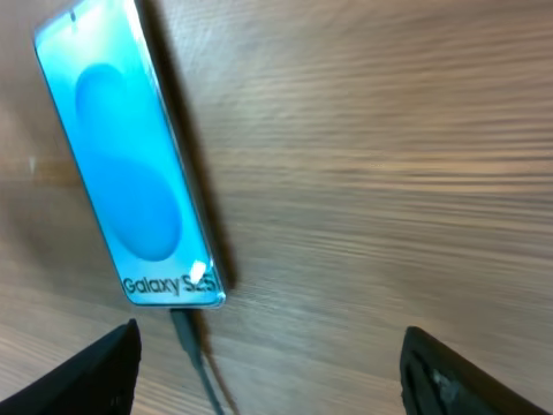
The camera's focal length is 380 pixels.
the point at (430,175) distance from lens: 12.8 centimeters
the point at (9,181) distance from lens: 23.1 centimeters
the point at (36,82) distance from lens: 19.6 centimeters
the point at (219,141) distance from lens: 15.9 centimeters
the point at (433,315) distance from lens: 14.2 centimeters
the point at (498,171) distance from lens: 11.9 centimeters
